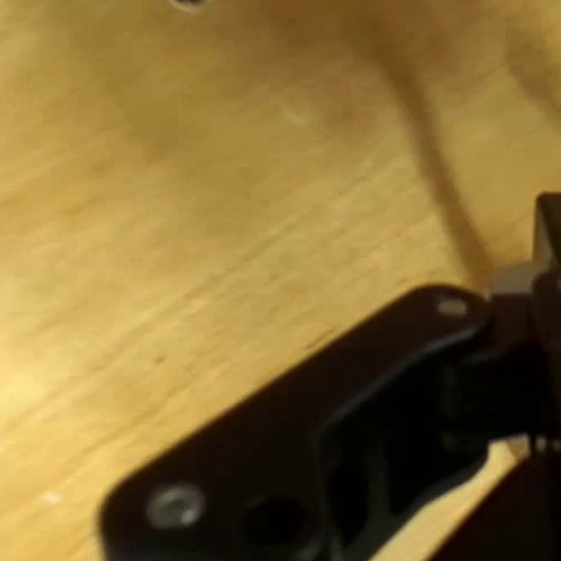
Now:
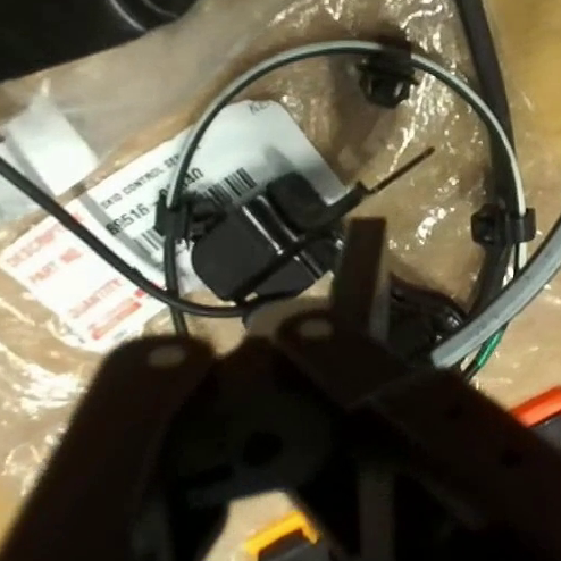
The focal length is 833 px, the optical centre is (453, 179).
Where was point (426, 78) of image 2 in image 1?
out of view
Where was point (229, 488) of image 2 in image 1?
on the gripper
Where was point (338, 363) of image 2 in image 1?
on the gripper
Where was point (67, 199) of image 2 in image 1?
out of view
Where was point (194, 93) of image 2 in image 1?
out of view
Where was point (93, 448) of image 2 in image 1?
on the gripper
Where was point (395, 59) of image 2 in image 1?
out of view
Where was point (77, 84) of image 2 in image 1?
out of view
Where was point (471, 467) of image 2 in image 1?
on the gripper
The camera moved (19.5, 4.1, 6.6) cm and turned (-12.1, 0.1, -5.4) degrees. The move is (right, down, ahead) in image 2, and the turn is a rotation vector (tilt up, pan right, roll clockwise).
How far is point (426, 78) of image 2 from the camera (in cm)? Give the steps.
In image 1: out of view, so can't triangulate
Depth ≈ 27.5 cm
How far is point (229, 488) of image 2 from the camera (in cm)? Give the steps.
In image 1: it moves with the camera, so can't triangulate
Depth ≈ 11.4 cm
